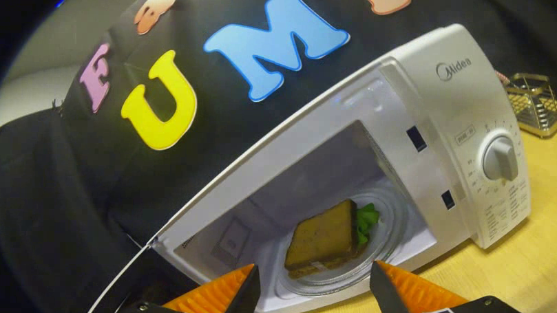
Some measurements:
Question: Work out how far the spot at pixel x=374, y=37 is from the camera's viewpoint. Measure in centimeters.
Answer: 47.4 cm.

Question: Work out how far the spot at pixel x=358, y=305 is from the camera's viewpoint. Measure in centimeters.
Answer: 21.5 cm.

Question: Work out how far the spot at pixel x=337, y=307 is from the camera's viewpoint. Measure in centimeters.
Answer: 23.5 cm.

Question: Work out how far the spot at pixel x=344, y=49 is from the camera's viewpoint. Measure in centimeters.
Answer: 50.7 cm.

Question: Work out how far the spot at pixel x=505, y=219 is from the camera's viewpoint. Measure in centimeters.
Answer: 12.1 cm.

